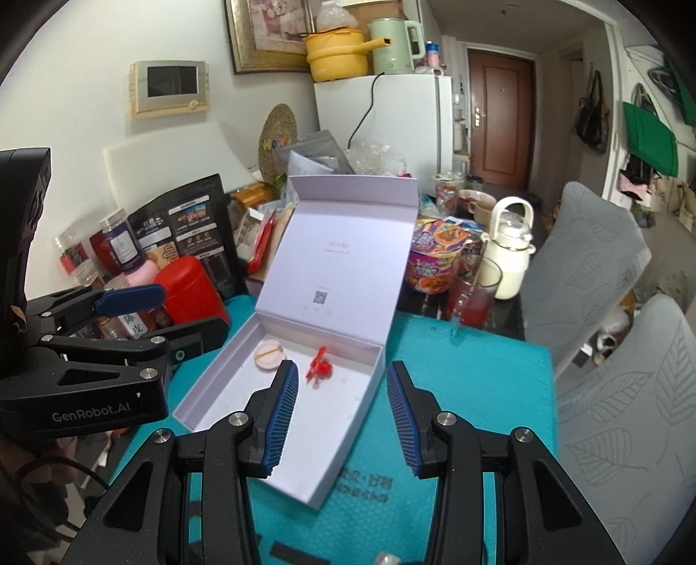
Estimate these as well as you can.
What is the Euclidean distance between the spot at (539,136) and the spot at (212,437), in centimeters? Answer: 390.7 cm.
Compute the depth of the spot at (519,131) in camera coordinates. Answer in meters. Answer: 2.453 m.
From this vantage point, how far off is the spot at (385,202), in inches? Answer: 16.2 in.
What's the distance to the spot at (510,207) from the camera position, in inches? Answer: 95.7 in.
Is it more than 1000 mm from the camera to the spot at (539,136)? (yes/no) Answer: Yes.
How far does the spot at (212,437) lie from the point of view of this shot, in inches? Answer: 2.7 in.
